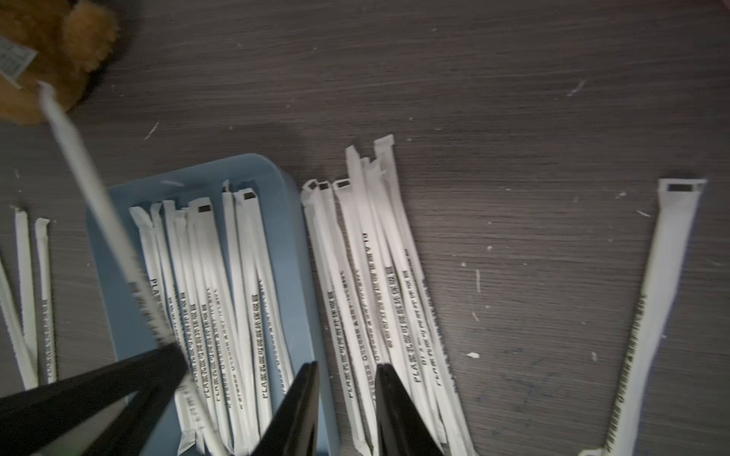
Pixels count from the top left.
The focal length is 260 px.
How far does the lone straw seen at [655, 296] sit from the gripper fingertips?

21.0 centimetres

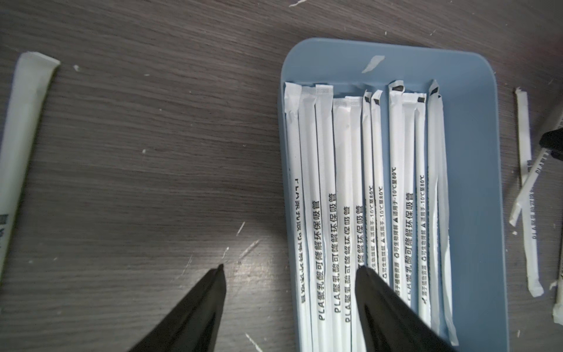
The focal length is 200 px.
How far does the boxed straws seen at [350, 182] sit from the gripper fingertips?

9.5 centimetres

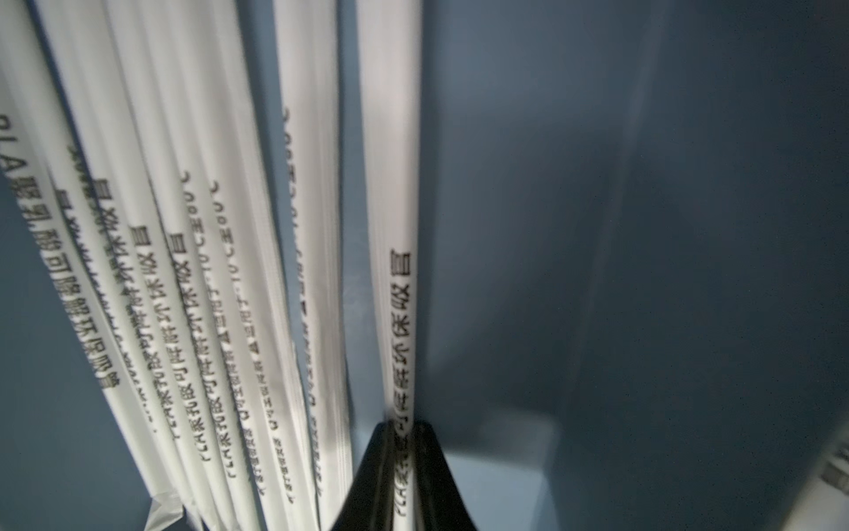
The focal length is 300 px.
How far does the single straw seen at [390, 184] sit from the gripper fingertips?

7.4 centimetres

